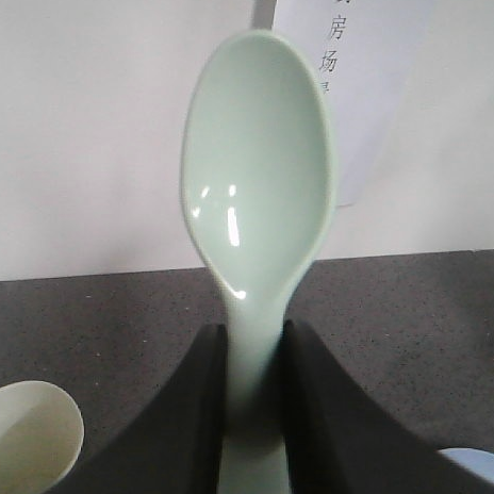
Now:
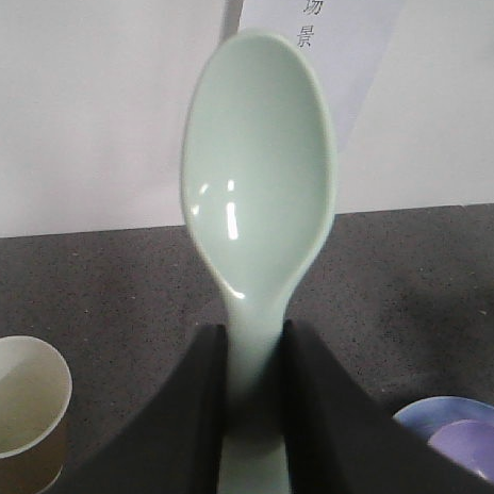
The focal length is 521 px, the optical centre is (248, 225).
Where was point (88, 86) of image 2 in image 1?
[108, 135]
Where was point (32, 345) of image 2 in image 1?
[44, 390]
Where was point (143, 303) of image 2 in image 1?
[154, 347]
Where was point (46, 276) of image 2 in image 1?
[59, 318]
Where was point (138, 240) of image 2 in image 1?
[151, 283]
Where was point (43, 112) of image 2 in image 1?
[63, 159]
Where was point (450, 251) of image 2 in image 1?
[462, 297]
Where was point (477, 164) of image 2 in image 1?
[487, 210]
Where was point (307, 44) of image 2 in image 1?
hidden
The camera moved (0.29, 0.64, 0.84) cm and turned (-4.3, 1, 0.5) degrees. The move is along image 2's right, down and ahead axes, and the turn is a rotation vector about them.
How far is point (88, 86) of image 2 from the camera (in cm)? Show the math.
In image 1: (108, 135)
Lens distortion: small
Corrected for the turn = (108, 135) rotated by (4.3, -1, -0.5) degrees = (95, 95)
Shift in y = 95 - 86 = 9 px, too small to triangulate
Depth: about 50.9 cm
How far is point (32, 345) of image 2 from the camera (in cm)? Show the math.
In image 1: (44, 390)
Lens distortion: small
Corrected for the turn = (44, 390) rotated by (4.3, -1, -0.5) degrees = (39, 351)
Shift in x = 39 - 32 = 7 px, too small to triangulate
Depth: about 39.6 cm
